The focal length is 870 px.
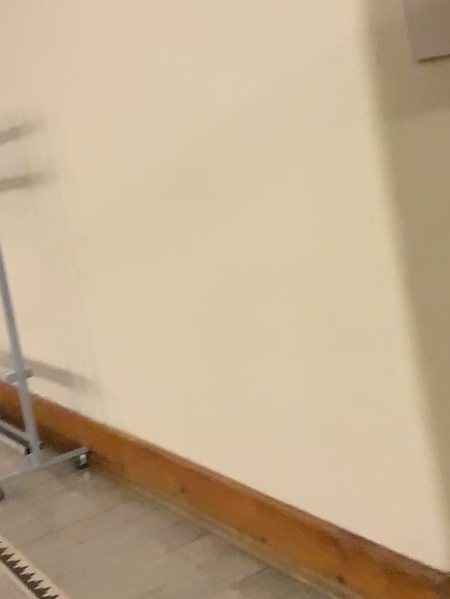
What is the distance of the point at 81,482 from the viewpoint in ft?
13.5

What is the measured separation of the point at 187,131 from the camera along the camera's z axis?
2892 mm

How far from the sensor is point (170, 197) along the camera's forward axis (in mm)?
3104

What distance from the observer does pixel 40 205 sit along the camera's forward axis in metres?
4.34

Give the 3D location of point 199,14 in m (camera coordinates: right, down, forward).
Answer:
(-0.08, -0.89, 2.66)

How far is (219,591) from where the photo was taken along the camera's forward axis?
9.39 ft

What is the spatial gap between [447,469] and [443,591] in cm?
31

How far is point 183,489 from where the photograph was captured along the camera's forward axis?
3.55m

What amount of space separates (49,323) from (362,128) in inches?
111

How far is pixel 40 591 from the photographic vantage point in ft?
10.3

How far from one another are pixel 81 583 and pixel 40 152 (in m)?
2.00

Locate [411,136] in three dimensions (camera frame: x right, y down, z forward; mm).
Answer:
(465, -407, 2118)

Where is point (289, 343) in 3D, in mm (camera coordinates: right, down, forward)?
(198, 135, 2683)

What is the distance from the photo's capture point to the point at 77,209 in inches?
154

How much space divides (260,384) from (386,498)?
2.07 ft

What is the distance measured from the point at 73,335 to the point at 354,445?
2.17 m

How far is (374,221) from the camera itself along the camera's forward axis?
217 cm
